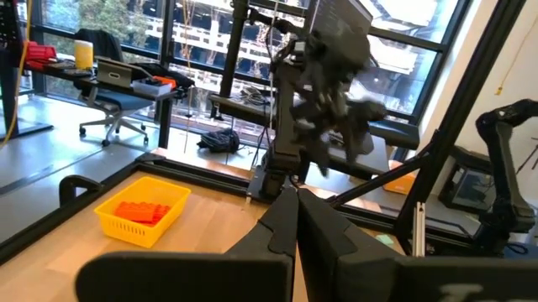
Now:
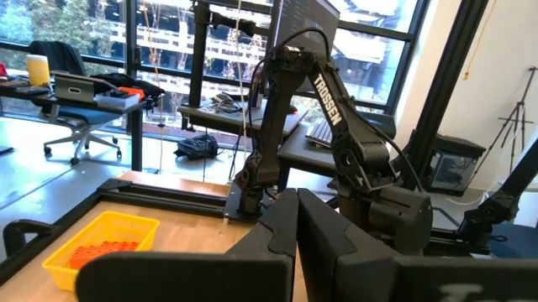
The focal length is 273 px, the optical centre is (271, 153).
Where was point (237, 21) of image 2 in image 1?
[273, 18]
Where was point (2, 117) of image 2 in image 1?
[46, 98]
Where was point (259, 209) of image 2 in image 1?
[280, 193]
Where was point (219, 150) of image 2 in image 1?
[240, 146]
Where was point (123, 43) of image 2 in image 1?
[158, 36]
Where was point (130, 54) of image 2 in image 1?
[165, 47]
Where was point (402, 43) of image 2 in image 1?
[433, 53]
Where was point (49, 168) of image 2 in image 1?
[82, 147]
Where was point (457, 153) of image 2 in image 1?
[482, 170]
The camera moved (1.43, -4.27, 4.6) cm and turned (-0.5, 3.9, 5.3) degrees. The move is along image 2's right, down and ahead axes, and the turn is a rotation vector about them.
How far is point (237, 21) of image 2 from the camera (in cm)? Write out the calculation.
Match in image 1: (273, 18)
Lens distortion: small
With the camera's turn undone = (273, 18) rotated by (0.5, -3.9, -5.3) degrees = (242, 16)
Disparity in x = 242 - 237 = 5 px, too small to triangulate
Depth by eye: about 108.5 cm
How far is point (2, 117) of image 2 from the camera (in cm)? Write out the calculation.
Match in image 1: (46, 98)
Lens distortion: small
With the camera's turn undone = (46, 98) rotated by (0.5, -3.9, -5.3) degrees = (8, 115)
Disparity in x = 8 - 2 = 6 px, too small to triangulate
Depth by eye: about 326.9 cm
